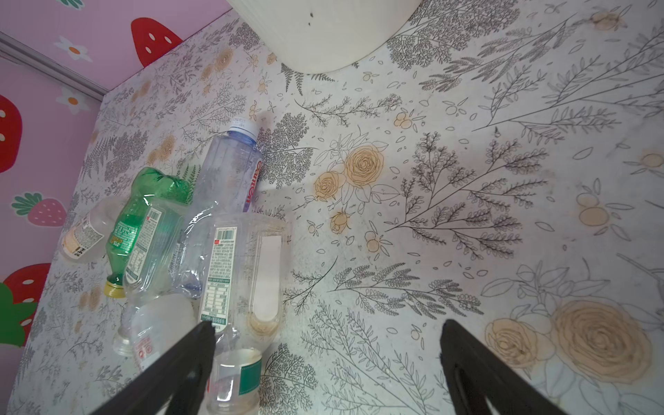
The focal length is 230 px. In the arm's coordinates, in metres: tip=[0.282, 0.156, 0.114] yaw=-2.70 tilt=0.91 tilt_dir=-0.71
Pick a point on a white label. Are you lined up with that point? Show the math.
White label: pixel (137, 260)
Spot straight below the gripper: (387, 313)
Offset right in the image ~ -0.254 m
Offset up in the image ~ 0.046 m
Image right, in the arm's axes = (cos(yaw), sin(yaw)) = (cos(-2.70), sin(-2.70)) = (-0.904, -0.427)
Image up, in the arm's axes = (-sin(yaw), cos(yaw)) = (0.427, -0.904)
Move = offset right * image right + offset up * image up = -0.254 * (-0.904, -0.427) + 0.046 * (0.427, -0.904) = (0.249, 0.067) m
Target = tip + move = (0.282, 0.156) + (0.249, 0.067) = (0.531, 0.223) m
Length of the move = sqrt(0.249**2 + 0.067**2) = 0.258 m
Lined up (within 0.02 m)? 0.258 >= 0.02, so no
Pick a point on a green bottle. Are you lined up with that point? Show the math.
Green bottle: pixel (153, 183)
Spot straight below the gripper: (387, 313)
Offset right in the image ~ -0.271 m
Offset up in the image ~ 0.136 m
Image right, in the arm's axes = (cos(yaw), sin(yaw)) = (cos(-2.70), sin(-2.70)) = (-0.904, -0.427)
Image up, in the arm's axes = (-sin(yaw), cos(yaw)) = (0.427, -0.904)
Move = offset right * image right + offset up * image up = -0.271 * (-0.904, -0.427) + 0.136 * (0.427, -0.904) = (0.303, -0.007) m
Target = tip + move = (0.282, 0.156) + (0.303, -0.007) = (0.585, 0.149) m
Length of the move = sqrt(0.303**2 + (-0.007)**2) = 0.303 m
Lined up (within 0.02 m)? 0.303 >= 0.02, so no
